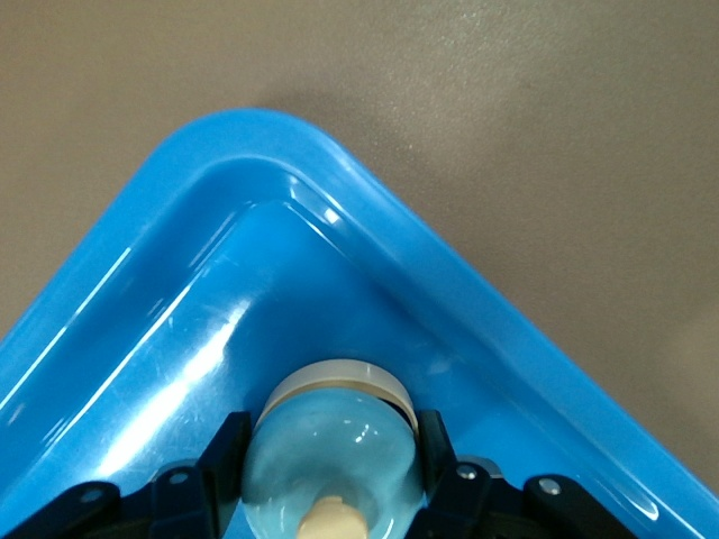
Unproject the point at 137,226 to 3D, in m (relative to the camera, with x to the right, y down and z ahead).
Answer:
(-0.061, -0.012, 0.118)

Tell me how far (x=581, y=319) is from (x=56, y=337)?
16.7 centimetres

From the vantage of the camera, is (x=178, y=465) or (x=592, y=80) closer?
(x=178, y=465)

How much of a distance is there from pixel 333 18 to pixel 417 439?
5.39 inches

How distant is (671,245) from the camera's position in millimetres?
148

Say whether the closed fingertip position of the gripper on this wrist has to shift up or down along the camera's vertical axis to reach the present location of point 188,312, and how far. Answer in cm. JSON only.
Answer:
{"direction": "up", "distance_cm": 4.5}

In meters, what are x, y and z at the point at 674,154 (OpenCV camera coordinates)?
(0.104, -0.039, 0.143)

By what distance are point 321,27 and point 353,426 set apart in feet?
0.409

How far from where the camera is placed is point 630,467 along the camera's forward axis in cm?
12.7

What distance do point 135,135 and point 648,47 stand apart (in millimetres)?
171

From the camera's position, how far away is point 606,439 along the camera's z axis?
0.126 metres

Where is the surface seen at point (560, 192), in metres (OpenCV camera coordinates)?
(0.067, -0.027, 0.146)

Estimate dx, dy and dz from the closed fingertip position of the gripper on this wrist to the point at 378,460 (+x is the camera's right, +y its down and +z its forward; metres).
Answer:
(0.015, -0.006, -0.040)

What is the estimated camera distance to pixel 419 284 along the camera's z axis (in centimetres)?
12.1

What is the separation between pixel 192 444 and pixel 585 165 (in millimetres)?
171

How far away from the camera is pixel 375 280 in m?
0.147

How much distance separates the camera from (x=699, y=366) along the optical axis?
15.5 centimetres

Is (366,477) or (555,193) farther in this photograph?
(555,193)

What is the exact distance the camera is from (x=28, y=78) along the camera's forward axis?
144mm

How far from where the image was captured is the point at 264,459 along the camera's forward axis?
0.414 feet

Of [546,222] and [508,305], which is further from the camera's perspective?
[546,222]

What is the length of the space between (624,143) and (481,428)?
110 mm

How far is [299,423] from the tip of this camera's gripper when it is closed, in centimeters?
4.0

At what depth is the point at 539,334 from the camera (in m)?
0.122

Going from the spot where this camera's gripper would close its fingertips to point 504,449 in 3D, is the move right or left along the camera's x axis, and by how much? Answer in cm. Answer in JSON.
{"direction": "right", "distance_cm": 6.3}
